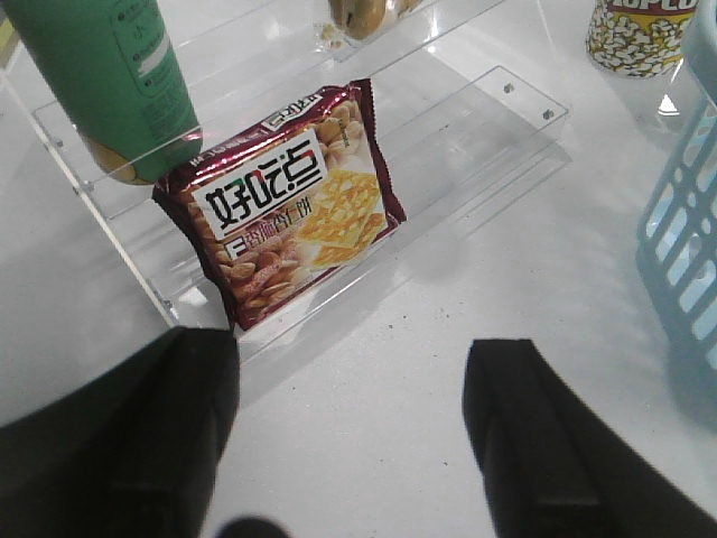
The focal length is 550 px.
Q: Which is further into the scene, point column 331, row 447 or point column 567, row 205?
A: point column 567, row 205
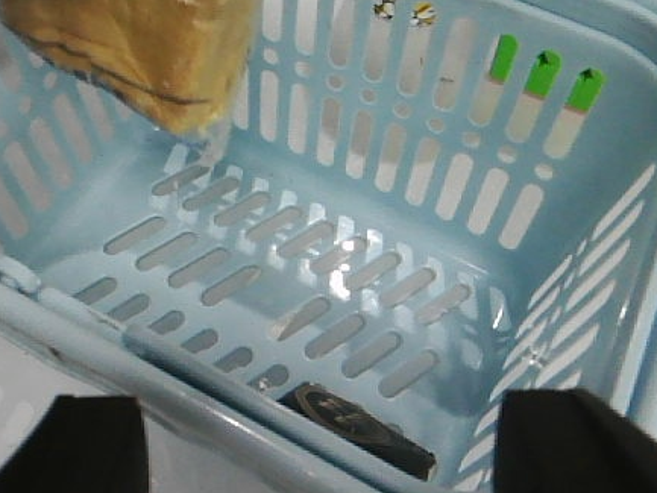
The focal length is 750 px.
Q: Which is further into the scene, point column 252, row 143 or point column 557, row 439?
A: point column 252, row 143
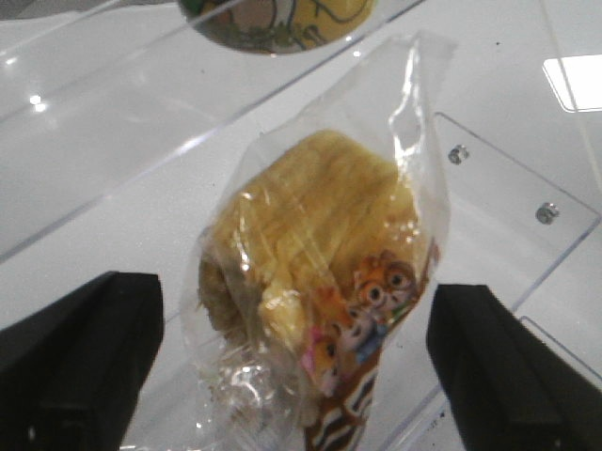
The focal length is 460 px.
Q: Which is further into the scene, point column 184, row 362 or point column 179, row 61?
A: point column 179, row 61
